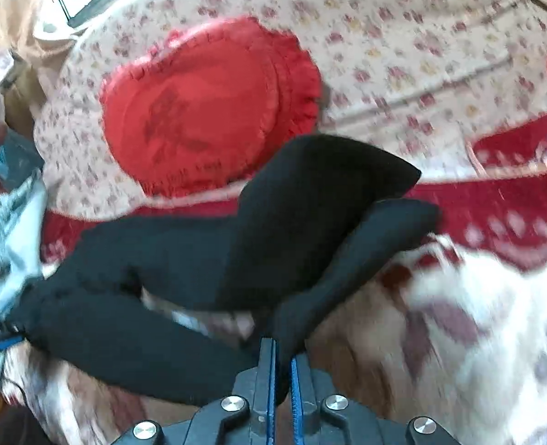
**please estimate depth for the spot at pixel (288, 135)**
17.7 inches

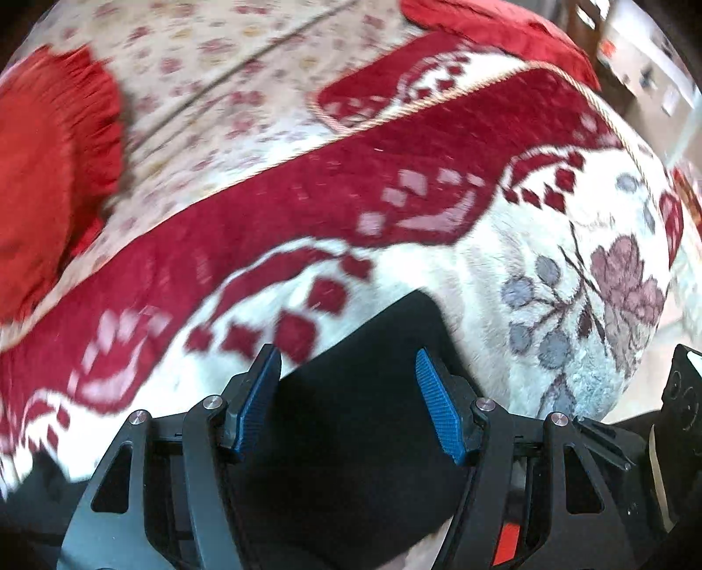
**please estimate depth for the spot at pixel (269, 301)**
6.1 inches

